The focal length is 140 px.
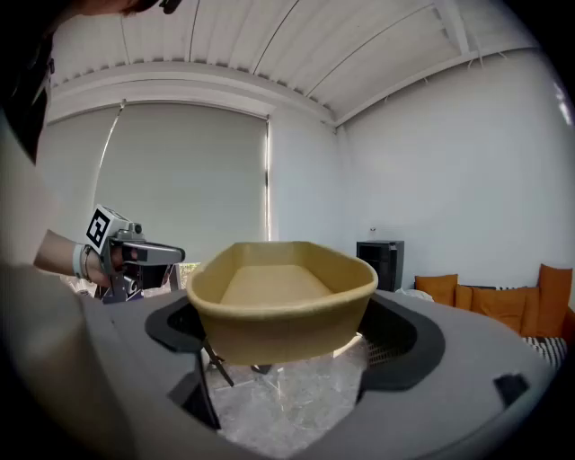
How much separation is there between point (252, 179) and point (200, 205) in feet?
1.881

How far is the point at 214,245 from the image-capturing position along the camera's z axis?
3.742ft

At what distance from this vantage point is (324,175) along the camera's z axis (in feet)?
5.298

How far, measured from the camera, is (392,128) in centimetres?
114.8

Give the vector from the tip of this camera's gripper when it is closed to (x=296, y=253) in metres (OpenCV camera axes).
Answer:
(0.017, -0.019, 0.064)

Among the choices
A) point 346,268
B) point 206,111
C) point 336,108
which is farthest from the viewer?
point 336,108

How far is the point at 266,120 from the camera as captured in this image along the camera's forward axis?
142.1 centimetres

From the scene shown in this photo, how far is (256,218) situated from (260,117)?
1255mm

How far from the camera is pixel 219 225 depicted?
3.842ft

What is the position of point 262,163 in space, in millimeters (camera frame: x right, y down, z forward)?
(-275, -692, 1398)

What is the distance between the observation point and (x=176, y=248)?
189mm

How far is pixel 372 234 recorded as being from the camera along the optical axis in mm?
1484

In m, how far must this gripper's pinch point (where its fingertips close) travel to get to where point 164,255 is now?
0.196

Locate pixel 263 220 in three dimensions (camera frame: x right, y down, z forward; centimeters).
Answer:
(-25.0, -6.6, 138.4)

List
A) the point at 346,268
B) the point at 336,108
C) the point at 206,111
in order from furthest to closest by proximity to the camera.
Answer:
the point at 336,108 > the point at 206,111 > the point at 346,268

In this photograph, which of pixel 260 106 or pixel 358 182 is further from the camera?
pixel 358 182

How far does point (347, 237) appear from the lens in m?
1.751

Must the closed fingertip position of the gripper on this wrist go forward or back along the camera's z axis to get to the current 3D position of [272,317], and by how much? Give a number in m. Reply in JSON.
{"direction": "back", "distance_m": 0.059}

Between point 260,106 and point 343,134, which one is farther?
point 343,134

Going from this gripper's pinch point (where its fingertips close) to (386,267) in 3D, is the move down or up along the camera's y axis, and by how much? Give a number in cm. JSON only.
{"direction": "down", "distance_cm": 34.3}

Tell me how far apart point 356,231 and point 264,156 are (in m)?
1.442

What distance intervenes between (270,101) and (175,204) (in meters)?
1.515

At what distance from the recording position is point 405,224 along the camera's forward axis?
1.155 metres

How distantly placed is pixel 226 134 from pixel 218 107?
0.386m

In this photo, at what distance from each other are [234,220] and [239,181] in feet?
1.278

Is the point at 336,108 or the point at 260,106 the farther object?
the point at 336,108

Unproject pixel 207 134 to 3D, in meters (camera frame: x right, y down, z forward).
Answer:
(-0.813, -0.934, 1.091)
